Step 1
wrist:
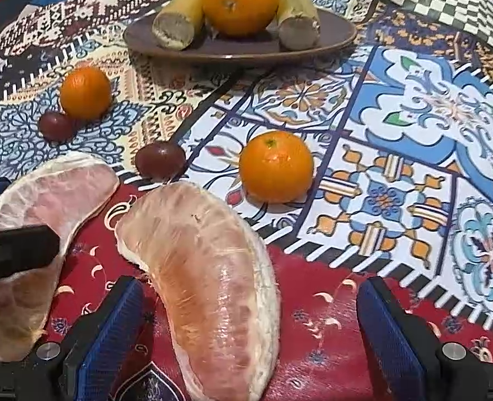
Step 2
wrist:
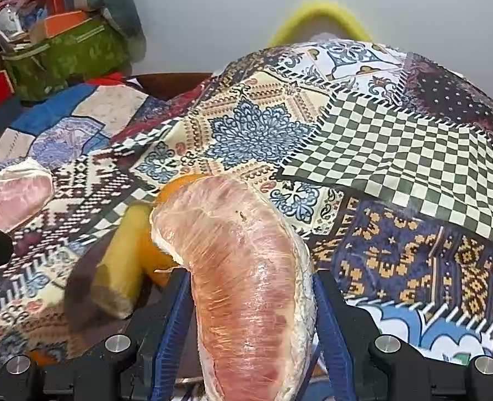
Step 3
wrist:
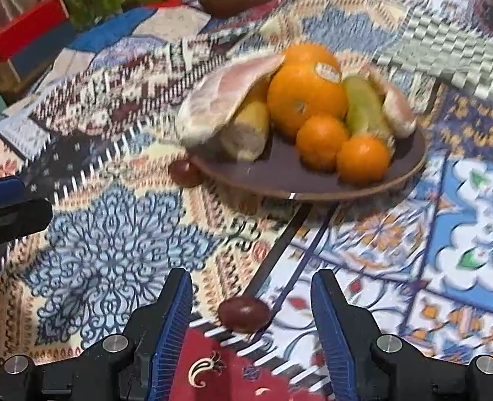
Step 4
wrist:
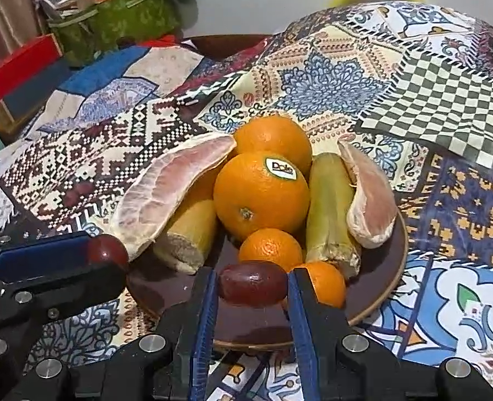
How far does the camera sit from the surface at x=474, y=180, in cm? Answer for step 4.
24.3
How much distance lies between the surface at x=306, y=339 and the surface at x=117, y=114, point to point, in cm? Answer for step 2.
92.3
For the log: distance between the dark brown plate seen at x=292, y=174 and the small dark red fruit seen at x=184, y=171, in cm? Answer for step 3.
7.8
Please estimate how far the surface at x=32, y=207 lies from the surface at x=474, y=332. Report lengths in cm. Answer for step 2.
29.8
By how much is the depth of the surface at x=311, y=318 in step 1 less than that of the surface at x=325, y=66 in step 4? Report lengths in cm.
27.9
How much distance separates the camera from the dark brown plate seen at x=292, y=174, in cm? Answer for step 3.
23.8
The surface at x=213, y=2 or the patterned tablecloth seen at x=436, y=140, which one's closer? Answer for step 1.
patterned tablecloth seen at x=436, y=140
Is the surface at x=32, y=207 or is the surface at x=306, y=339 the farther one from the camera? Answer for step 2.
surface at x=32, y=207
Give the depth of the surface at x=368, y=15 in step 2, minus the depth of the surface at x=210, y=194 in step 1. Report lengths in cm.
98.0
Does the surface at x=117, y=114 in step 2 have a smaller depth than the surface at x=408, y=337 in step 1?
no
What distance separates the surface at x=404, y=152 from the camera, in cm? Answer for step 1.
16.7
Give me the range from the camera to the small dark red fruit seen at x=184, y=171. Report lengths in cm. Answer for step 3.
24.8
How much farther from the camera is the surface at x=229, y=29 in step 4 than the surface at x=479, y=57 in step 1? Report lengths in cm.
129.0
